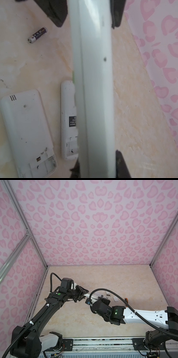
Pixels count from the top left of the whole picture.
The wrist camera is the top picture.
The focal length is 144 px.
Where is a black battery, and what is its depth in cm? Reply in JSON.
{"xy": [38, 35], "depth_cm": 25.9}
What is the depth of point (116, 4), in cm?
7.4
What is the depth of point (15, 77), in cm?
22.6
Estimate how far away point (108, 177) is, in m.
0.065
